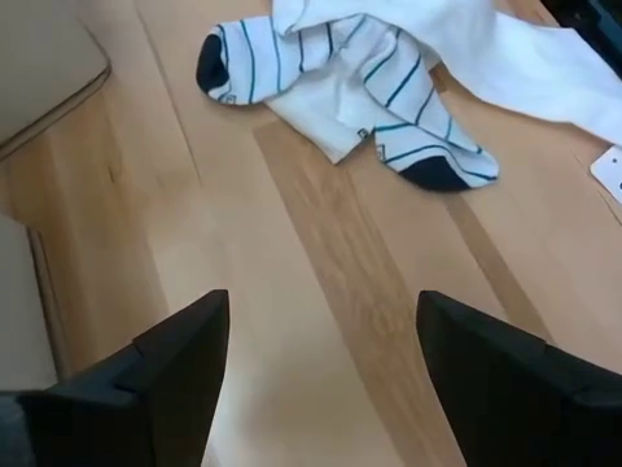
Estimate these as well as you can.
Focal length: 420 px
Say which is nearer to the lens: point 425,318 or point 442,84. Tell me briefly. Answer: Point 425,318 is nearer the lens.
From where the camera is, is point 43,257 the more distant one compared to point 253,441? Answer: Yes.
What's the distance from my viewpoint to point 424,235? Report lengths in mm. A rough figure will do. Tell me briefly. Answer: About 255 millimeters from the camera.
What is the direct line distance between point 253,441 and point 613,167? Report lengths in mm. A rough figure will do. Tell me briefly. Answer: Straight line: 266 millimeters.
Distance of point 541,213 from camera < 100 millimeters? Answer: No.
